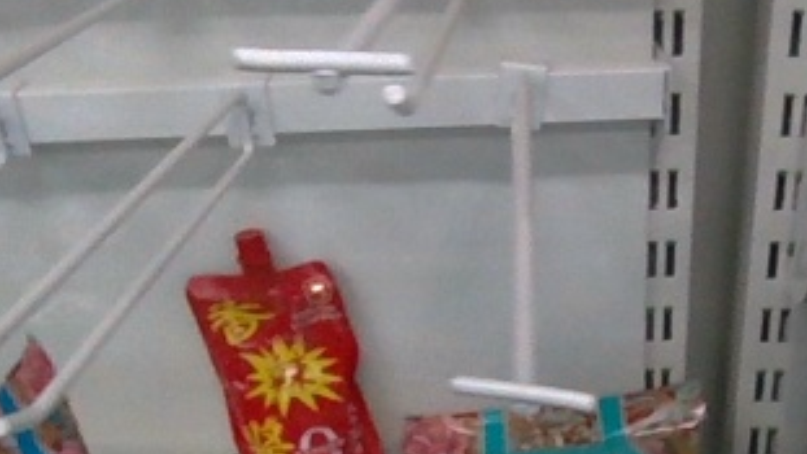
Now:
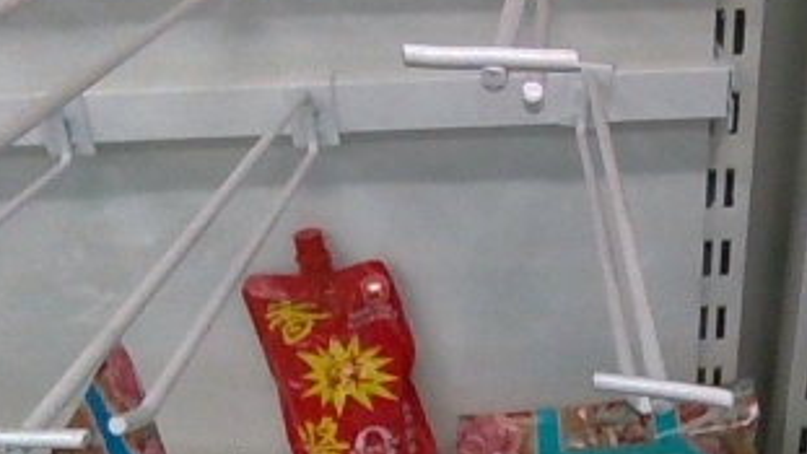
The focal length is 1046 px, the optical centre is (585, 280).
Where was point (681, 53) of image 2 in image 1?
[619, 54]
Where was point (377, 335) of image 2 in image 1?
[321, 336]
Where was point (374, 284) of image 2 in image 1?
[317, 284]
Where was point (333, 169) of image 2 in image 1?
[274, 170]
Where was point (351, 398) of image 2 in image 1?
[295, 399]
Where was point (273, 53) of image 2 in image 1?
[209, 54]
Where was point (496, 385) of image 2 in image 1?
[444, 386]
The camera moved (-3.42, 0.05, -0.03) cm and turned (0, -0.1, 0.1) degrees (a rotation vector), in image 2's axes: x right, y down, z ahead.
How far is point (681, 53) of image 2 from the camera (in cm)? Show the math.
Match in image 1: (619, 54)
Lens distortion: small
Without the rotation = (619, 54) rotated by (0, 0.1, -0.1) degrees = (620, 54)
Shift in x = 620 - 681 = -61 px
Pixels from centre = 620 - 585 = 35 px
Depth = (focal length * move right - pixels from centre * move ahead) / shift = (1046 * (-3.42) - 35 * (-0.03)) / (-61) = (-3577.32 - (-1.05)) / (-61) = -3576.27 / (-61) = 58.6 cm
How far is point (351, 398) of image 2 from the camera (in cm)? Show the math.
Match in image 1: (295, 399)
Lens distortion: small
Without the rotation = (295, 399) rotated by (0, 0.1, -0.1) degrees = (297, 399)
Shift in x = 297 - 351 = -54 px
Pixels from centre = 297 - 585 = -288 px
Depth = (focal length * move right - pixels from centre * move ahead) / shift = (1046 * (-3.42) - (-288) * (-0.03)) / (-54) = (-3577.32 - 8.64) / (-54) = -3585.96 / (-54) = 66.4 cm
